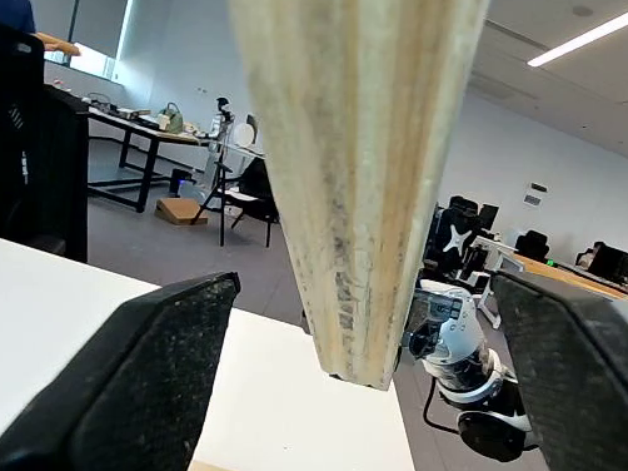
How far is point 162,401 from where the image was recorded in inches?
2.67

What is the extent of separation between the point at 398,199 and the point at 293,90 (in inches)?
1.10

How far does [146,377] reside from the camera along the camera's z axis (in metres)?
0.064

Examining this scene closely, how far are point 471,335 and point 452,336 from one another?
2.1cm

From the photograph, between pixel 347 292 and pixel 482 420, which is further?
pixel 482 420

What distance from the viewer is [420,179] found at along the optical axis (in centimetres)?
6.9

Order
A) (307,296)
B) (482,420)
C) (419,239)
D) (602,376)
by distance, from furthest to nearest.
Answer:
1. (482,420)
2. (307,296)
3. (419,239)
4. (602,376)

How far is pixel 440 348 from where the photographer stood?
0.315 m

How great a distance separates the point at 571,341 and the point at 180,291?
7.5cm

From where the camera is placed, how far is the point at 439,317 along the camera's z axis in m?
0.307

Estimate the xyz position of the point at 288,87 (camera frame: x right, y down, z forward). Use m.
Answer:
(-0.004, -0.023, 0.062)

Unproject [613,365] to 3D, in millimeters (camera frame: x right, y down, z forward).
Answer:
(45, 19, 51)

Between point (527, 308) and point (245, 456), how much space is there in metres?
0.397

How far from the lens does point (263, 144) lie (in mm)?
75

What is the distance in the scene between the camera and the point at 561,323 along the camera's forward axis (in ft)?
0.208

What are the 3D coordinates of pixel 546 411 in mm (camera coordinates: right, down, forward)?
(45, 34, 68)

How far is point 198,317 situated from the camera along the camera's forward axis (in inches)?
3.25

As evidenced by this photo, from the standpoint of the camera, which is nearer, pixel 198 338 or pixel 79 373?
pixel 79 373

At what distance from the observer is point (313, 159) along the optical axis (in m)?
0.073

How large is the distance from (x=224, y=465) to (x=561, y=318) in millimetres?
398

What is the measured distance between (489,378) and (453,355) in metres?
0.056

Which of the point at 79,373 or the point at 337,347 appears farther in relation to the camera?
the point at 337,347

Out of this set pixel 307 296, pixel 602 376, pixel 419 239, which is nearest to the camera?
pixel 602 376
